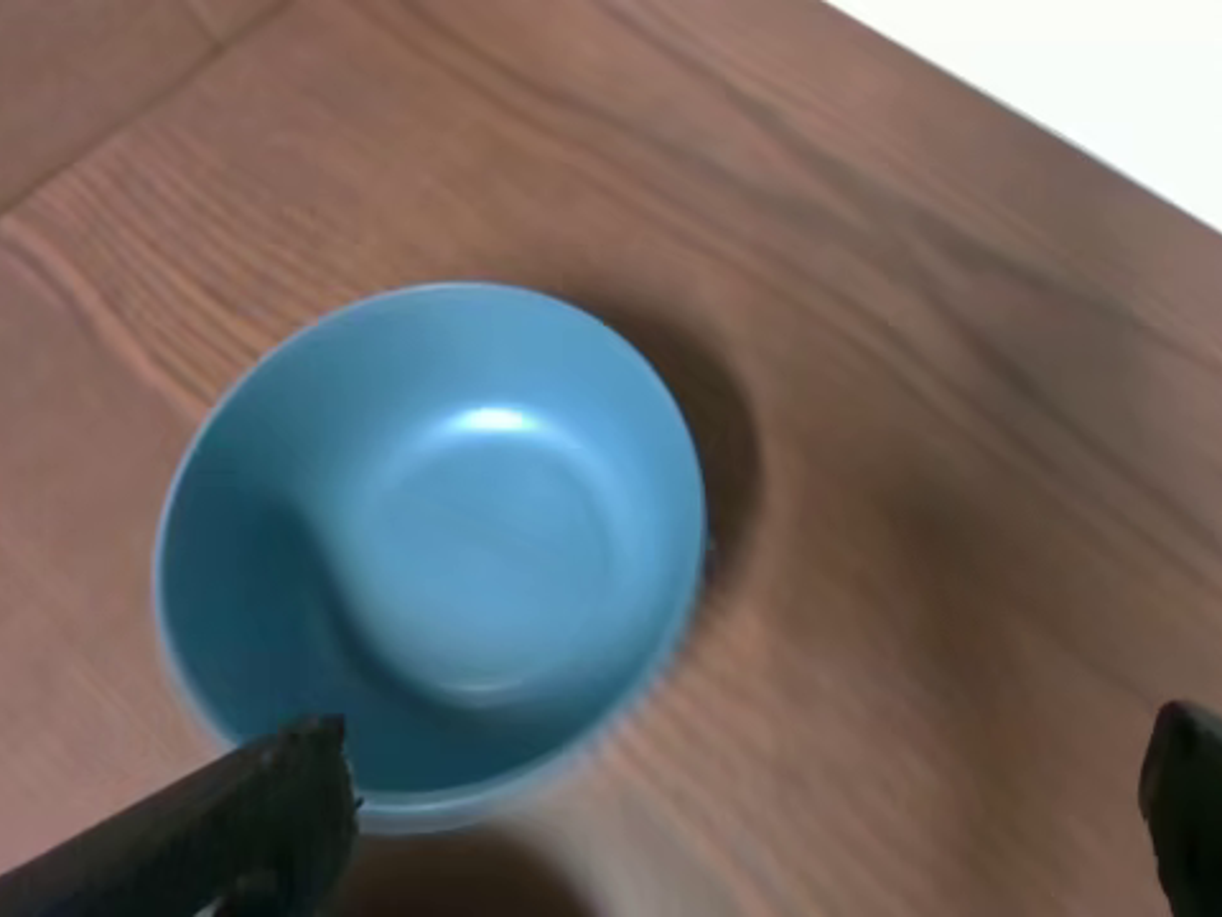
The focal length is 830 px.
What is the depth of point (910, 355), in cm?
35.0
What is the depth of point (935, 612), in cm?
31.3
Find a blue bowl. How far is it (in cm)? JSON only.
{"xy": [434, 551], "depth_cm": 31.2}
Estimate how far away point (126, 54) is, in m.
0.371
